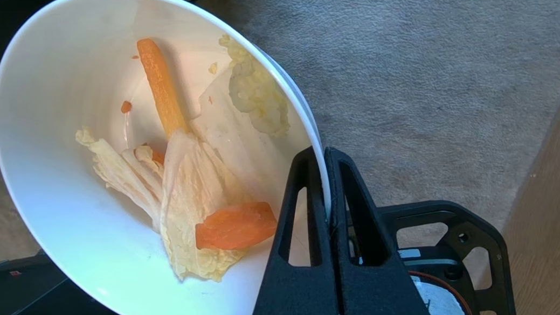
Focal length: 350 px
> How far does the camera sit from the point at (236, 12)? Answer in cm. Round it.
The estimated depth of the point at (236, 12) from the camera is 70 centimeters.
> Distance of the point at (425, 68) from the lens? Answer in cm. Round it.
The estimated depth of the point at (425, 68) from the camera is 67 centimeters.
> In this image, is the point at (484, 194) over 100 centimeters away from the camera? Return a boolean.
False
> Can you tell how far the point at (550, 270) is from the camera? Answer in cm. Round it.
Relative to the camera, the point at (550, 270) sits at a depth of 79 centimeters.
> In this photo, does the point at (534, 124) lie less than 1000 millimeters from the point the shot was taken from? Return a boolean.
True
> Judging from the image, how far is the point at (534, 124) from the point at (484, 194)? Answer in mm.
Taking depth into account, the point at (534, 124) and the point at (484, 194) are 174 millimeters apart.
